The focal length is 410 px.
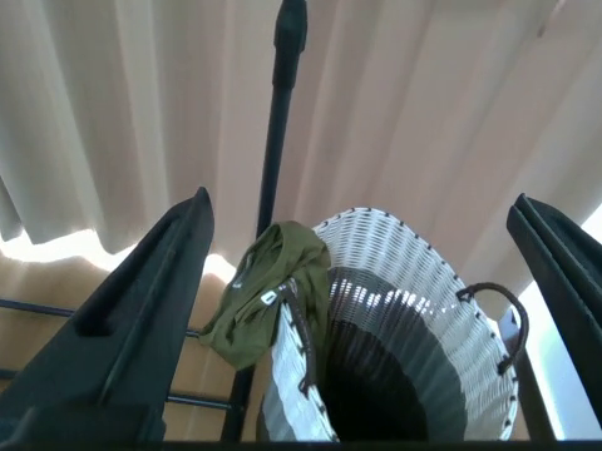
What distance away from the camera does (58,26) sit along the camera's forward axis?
2.266 ft

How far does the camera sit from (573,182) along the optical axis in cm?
80.7

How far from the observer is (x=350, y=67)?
0.763 meters

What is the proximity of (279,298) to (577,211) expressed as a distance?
0.750m

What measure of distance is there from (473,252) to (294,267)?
66.8 centimetres

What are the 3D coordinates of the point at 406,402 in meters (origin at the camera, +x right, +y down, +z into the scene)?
(0.209, 0.348, 0.775)

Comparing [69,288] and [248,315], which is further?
[69,288]

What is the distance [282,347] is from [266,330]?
32mm

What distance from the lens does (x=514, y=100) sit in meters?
0.749

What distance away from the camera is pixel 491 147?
82.4 cm

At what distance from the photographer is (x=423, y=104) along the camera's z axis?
2.662ft

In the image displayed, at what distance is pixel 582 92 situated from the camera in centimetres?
69.8

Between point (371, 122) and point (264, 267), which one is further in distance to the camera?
point (371, 122)

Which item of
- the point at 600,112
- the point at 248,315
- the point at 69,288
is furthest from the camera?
the point at 69,288

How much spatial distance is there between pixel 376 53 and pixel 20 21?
609 mm

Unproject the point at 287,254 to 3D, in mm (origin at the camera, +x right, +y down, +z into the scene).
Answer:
(-14, 37, 510)

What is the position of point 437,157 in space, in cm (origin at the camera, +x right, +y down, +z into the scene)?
(30.4, -15.1, 88.0)

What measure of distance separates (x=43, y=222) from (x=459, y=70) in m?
0.990

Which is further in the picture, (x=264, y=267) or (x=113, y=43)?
(x=113, y=43)

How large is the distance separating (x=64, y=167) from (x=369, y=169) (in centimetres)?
67.5

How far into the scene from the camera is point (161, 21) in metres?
0.703

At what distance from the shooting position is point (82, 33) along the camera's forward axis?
69.9 centimetres

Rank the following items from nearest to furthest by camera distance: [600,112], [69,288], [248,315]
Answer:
[248,315], [600,112], [69,288]
